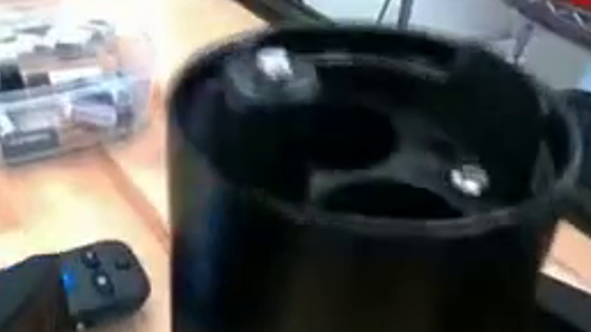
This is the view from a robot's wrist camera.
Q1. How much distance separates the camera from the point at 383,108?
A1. The point at 383,108 sits about 10.1 centimeters away.

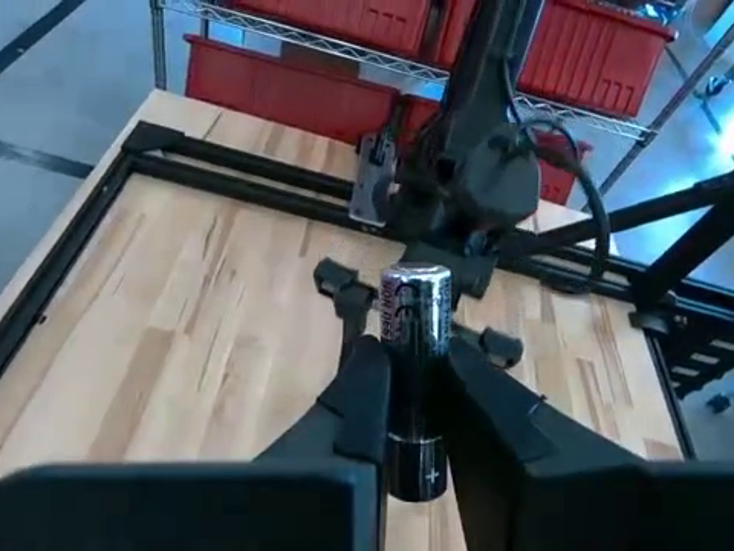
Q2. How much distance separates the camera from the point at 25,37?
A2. The point at 25,37 sits about 184.2 centimeters away.

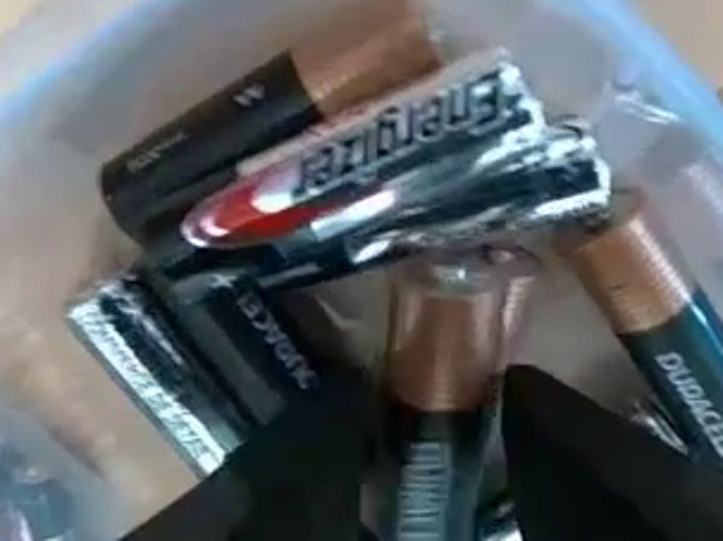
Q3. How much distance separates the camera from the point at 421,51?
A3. The point at 421,51 sits about 9.8 centimeters away.

